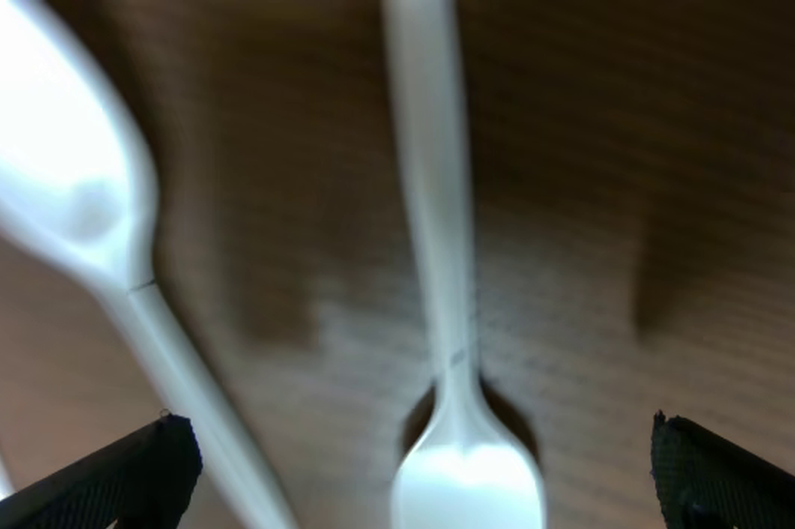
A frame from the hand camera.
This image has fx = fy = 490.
need the TCP aimed at the spoon at (466, 489), camera frame up or down?
Down
What advance is still needed to bring the fingertips level with the spoon at (466, 489)?
Roughly 1.5 cm
For alignment with the spoon at (466, 489), what lateral step should the arm take?
1.3 cm to the right
